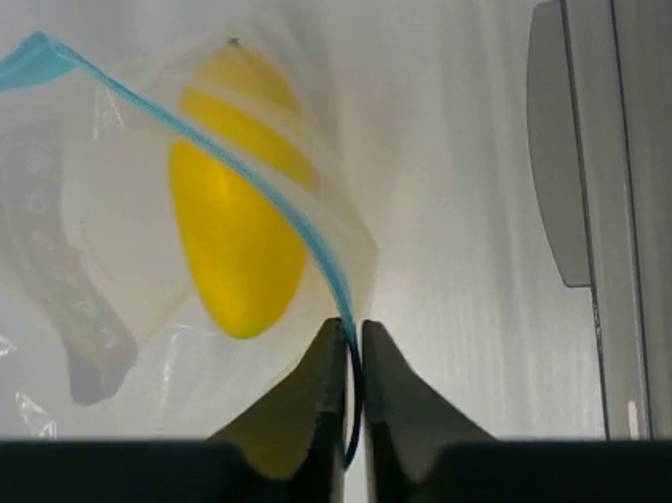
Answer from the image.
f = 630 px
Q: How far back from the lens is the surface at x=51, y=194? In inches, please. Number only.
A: 14.7
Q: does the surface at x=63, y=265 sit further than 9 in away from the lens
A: yes
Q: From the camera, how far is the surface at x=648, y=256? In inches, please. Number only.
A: 10.7
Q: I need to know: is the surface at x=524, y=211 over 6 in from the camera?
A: yes
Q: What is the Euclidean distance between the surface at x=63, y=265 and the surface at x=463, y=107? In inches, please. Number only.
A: 9.9
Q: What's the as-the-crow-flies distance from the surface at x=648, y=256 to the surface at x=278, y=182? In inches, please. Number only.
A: 6.9
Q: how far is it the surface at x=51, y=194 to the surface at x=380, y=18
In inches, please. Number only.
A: 8.6
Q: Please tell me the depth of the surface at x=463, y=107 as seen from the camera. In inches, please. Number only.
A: 11.3
